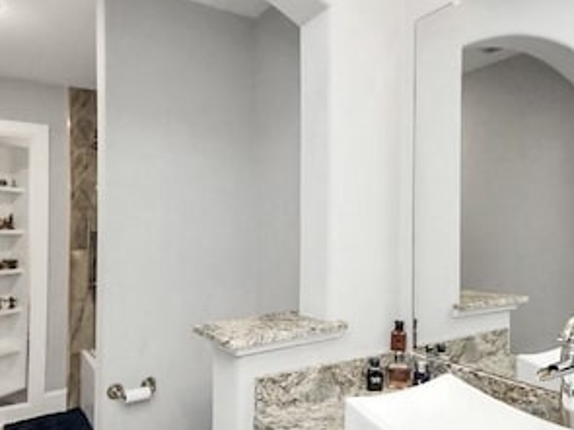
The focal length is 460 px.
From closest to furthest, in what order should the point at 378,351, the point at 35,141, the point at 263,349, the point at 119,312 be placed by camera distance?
the point at 263,349, the point at 378,351, the point at 119,312, the point at 35,141

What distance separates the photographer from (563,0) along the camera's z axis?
1.23 metres

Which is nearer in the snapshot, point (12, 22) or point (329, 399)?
point (329, 399)

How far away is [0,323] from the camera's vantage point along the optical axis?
361cm

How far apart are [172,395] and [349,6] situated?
1783 mm

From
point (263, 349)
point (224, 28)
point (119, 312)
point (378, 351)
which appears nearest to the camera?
point (263, 349)

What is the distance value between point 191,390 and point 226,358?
3.30 feet

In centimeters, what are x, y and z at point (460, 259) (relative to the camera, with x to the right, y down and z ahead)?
(53, 14, 143)

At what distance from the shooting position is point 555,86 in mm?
1265

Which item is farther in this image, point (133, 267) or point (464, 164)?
point (133, 267)

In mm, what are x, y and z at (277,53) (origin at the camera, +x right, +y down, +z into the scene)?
(-51, -764, 2229)

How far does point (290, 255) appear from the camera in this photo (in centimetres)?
212

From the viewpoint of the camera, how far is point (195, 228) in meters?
2.20

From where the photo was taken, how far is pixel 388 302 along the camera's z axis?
1.55 metres

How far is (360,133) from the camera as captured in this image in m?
1.48

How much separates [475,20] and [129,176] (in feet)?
4.76

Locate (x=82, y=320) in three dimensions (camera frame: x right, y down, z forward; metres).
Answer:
(-1.55, 0.80, 3.45)

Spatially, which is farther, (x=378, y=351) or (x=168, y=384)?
(x=168, y=384)

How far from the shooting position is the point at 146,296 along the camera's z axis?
2050 millimetres

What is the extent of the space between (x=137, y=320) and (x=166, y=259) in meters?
0.30

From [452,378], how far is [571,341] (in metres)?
0.31

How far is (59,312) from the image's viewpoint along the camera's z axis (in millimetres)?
3414

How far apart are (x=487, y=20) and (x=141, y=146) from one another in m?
1.43
